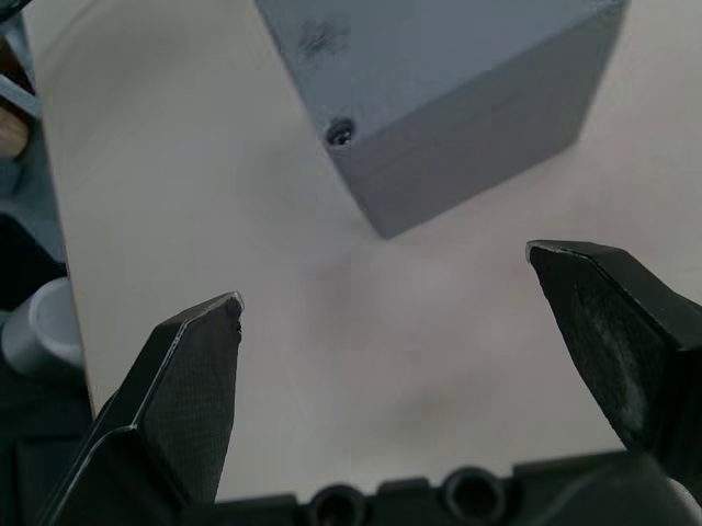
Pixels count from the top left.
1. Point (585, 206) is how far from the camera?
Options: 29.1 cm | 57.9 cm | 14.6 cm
14.6 cm
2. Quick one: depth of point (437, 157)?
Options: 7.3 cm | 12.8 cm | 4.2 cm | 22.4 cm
12.8 cm
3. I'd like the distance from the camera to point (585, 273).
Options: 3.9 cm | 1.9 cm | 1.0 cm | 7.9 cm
7.9 cm
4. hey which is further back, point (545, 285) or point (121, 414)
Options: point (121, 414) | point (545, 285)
point (545, 285)
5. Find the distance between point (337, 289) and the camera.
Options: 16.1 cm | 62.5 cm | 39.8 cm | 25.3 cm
16.1 cm
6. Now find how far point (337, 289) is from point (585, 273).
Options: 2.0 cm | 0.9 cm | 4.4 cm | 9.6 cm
9.6 cm
